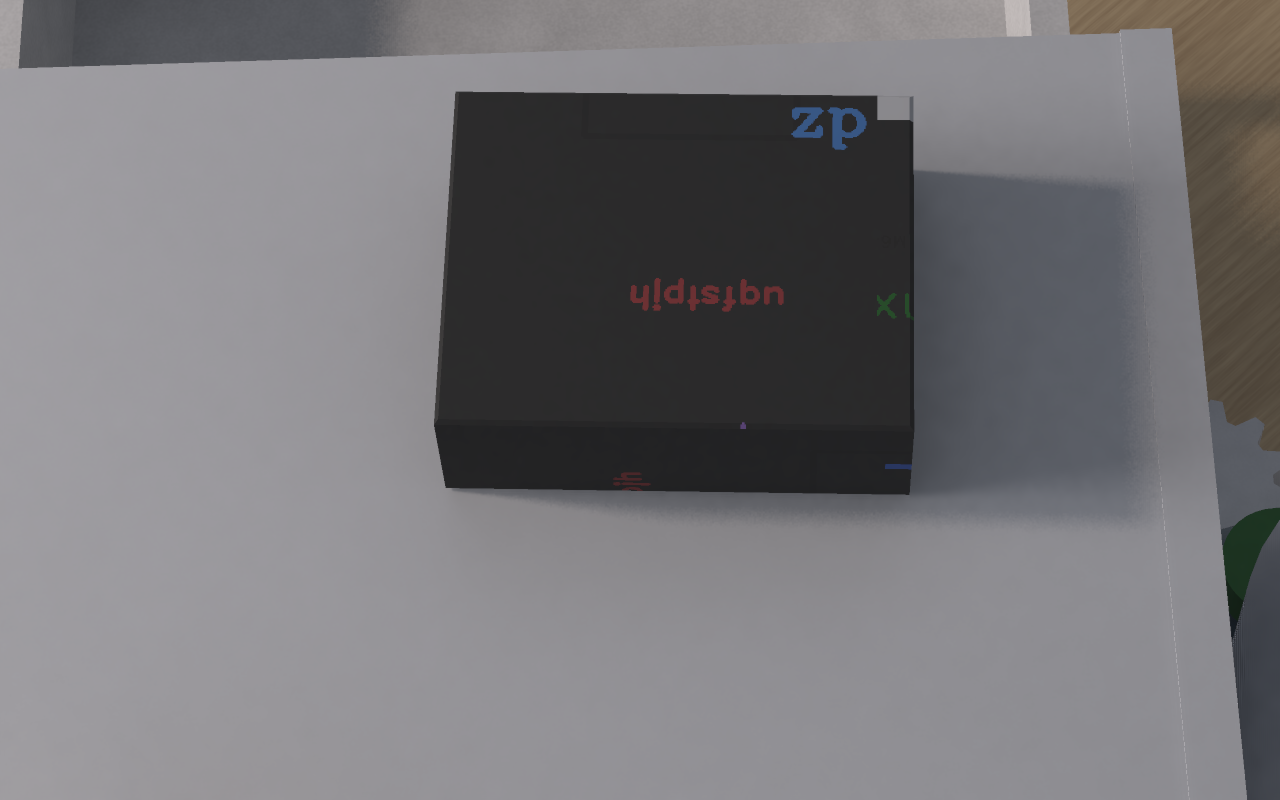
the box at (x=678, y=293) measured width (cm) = 8.8
